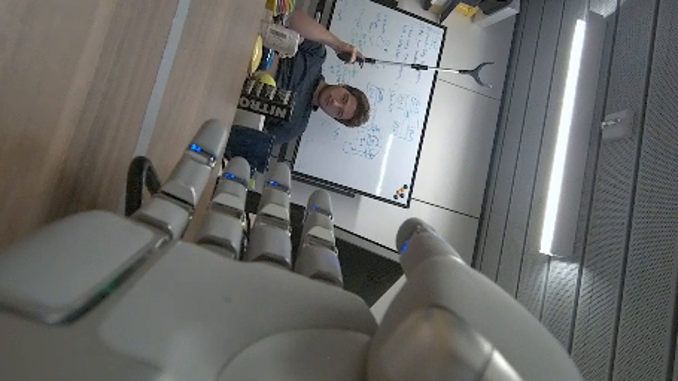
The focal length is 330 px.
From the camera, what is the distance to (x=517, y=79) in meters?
2.477

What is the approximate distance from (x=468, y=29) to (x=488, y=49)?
0.723ft

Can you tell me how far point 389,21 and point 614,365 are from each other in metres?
2.064

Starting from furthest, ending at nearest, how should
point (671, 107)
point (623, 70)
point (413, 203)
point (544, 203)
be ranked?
point (413, 203) → point (544, 203) → point (623, 70) → point (671, 107)

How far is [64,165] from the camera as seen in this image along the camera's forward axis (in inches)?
6.47

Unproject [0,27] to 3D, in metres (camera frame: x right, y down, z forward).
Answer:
(-0.120, -0.053, 0.115)

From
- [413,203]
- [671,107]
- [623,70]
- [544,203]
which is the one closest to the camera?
[671,107]

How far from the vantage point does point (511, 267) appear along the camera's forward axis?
206.7 cm

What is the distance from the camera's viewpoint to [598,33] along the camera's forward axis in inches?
71.43

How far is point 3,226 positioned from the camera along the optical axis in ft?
0.452

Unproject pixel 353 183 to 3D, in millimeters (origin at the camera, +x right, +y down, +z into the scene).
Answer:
(93, -39, 2079)

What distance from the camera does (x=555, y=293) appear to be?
5.656ft

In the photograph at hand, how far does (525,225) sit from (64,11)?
2.304m

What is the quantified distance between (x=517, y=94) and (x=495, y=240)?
1.010 meters

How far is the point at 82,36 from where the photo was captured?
0.505 feet

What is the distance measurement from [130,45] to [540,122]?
243.4cm

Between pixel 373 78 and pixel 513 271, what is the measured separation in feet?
4.666

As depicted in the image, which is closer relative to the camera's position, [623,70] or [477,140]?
[623,70]

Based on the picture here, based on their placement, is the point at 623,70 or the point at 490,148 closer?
the point at 623,70

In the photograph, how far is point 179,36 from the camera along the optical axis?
9.99 inches

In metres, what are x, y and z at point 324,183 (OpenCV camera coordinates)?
(-0.094, -0.038, 2.056)

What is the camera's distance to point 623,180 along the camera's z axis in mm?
1521

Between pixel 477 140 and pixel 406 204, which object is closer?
pixel 406 204
